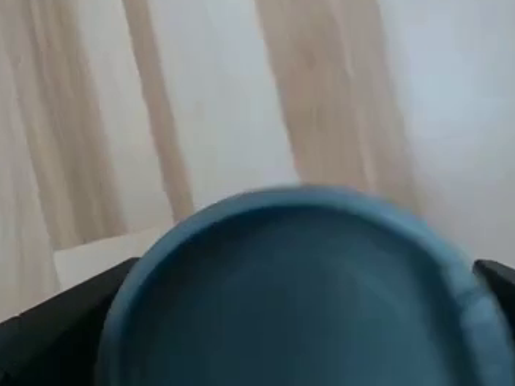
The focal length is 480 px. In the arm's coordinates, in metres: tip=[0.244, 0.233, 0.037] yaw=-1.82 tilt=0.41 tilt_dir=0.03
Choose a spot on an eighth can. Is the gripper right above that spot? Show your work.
Eighth can: pixel (307, 329)
Where the gripper would land: (320, 282)
Gap right in the image ≈ -0.002 m
Gap up in the image ≈ -0.006 m
Image right, in the arm's axes = (cos(yaw), sin(yaw)) = (cos(-1.82), sin(-1.82)) = (-0.247, -0.969)
Image up, in the arm's axes = (-sin(yaw), cos(yaw)) = (0.969, -0.247)
Move = gap right * image right + gap up * image up = -0.002 * (-0.247, -0.969) + (-0.006) * (0.969, -0.247) = (-0.005, 0.003) m
New position = tip + move = (0.244, 0.233) + (-0.005, 0.003) = (0.239, 0.236) m
Length of the move = sqrt((-0.005)^2 + 0.003^2) = 0.006 m
Lined up (within 0.02 m)? 0.006 < 0.02, so yes
